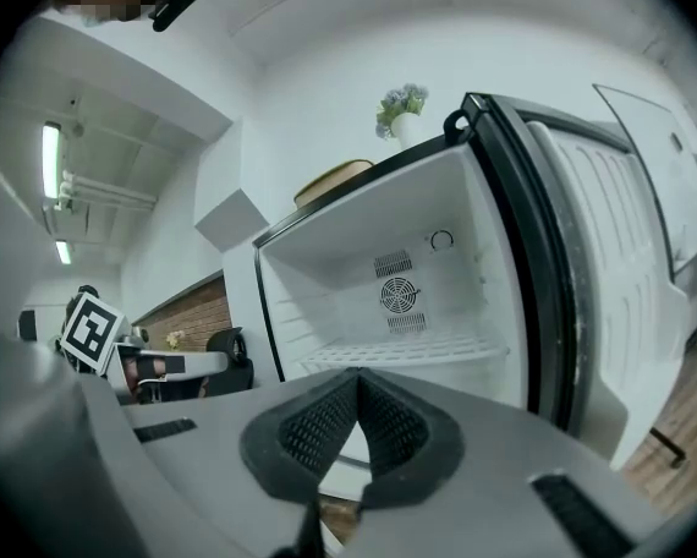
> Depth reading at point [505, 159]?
101 millimetres
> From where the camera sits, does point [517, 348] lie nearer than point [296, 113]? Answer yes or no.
Yes
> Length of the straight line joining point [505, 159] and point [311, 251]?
336 millimetres
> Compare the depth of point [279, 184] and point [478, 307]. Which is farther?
Point [279, 184]
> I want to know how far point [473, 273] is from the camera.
309 millimetres
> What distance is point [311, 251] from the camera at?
371 millimetres
